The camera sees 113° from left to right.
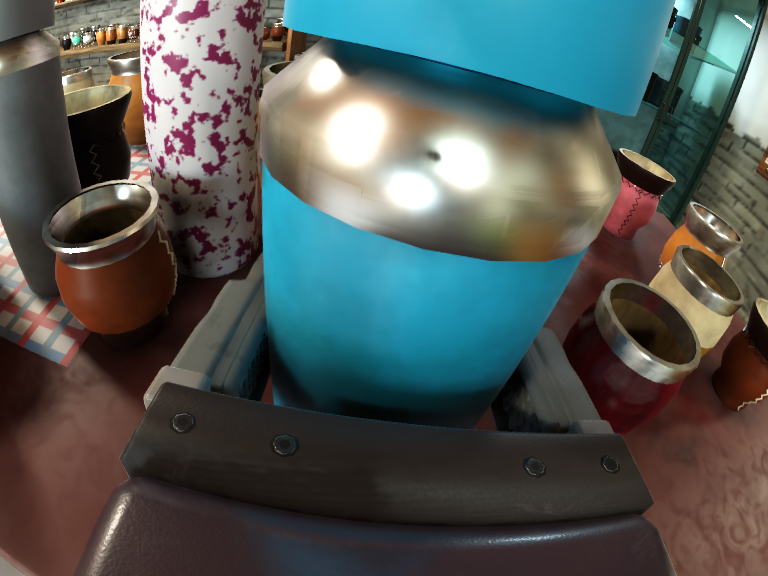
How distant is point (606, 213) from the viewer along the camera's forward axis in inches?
2.56

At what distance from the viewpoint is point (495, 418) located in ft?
0.390

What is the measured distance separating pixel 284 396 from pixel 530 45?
0.347ft

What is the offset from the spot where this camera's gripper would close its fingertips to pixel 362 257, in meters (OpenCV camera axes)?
(-0.006, -0.008, -0.092)

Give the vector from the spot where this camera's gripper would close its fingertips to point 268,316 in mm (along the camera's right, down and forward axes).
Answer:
(-33, 4, -53)

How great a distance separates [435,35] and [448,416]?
8.2 centimetres

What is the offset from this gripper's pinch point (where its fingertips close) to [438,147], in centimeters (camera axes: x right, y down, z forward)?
(0.5, -2.2, -10.4)

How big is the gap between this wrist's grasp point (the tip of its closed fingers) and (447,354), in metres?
0.081

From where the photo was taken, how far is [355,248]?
61 mm

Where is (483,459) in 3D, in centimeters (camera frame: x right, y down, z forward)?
(1.7, 3.0, 6.2)

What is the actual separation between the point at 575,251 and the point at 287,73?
0.204 ft

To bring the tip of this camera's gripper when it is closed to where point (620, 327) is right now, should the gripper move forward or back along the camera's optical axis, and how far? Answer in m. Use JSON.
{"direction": "forward", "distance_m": 0.060}

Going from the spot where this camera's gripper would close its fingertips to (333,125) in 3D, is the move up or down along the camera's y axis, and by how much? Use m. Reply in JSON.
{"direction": "up", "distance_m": 0.027}

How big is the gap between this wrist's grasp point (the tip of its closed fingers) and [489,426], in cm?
17.6

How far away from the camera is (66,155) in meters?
0.238

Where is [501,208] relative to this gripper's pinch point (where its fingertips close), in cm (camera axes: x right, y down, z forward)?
(1.4, -1.4, -10.2)

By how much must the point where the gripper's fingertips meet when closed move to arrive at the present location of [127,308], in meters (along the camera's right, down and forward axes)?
(-0.175, 0.010, 0.071)

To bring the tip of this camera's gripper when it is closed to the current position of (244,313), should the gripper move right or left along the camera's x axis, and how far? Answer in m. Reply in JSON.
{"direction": "left", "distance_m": 0.041}

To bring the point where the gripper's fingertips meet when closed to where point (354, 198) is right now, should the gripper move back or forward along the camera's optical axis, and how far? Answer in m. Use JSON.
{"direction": "back", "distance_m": 0.098}

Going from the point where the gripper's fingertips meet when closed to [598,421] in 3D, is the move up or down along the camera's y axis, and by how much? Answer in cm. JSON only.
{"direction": "down", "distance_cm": 3.0}
